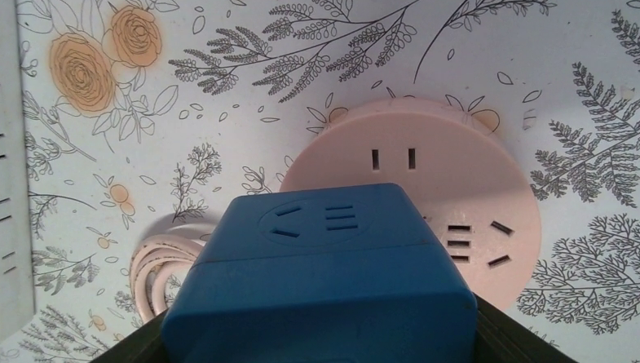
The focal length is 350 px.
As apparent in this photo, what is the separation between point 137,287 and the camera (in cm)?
21.0

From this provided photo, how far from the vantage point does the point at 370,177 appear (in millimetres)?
128

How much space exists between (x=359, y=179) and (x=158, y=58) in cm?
11.2

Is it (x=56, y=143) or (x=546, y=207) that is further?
(x=56, y=143)

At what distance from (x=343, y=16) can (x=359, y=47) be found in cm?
1.3

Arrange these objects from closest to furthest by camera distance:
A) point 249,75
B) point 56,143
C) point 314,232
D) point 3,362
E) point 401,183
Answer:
1. point 314,232
2. point 401,183
3. point 249,75
4. point 56,143
5. point 3,362

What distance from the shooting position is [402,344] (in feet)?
0.220

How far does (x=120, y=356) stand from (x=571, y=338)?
189 millimetres

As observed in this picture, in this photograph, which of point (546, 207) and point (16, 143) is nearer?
point (546, 207)

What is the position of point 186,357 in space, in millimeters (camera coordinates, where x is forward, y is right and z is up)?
(68, -26, -35)

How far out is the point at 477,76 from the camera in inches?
5.23

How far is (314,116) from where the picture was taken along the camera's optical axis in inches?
6.12

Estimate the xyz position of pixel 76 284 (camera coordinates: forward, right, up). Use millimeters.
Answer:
(243, -170, -72)

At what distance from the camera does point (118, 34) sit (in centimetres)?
16.6

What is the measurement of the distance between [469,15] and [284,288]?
0.383ft

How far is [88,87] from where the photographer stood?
7.14 inches

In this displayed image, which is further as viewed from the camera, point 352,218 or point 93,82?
point 93,82

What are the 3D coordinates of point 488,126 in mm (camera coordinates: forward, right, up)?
(138, 67, 22)

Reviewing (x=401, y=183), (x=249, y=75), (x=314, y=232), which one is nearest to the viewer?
(x=314, y=232)

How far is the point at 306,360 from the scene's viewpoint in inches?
2.69

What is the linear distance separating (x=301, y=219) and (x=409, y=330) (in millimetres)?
44

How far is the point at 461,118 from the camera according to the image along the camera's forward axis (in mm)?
120

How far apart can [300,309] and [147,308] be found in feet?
0.639
